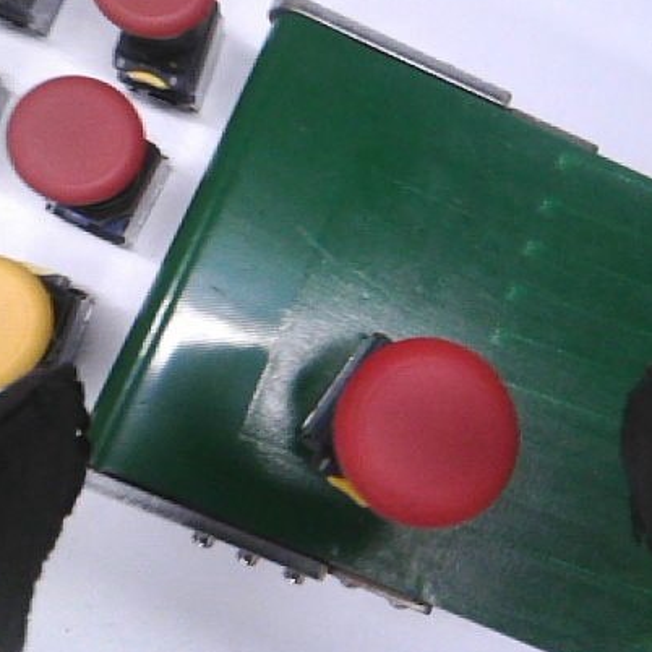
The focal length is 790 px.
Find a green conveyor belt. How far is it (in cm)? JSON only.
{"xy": [375, 197], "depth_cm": 24.2}
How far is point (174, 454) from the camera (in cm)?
22.2
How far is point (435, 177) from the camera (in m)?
0.246
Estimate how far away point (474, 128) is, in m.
0.250
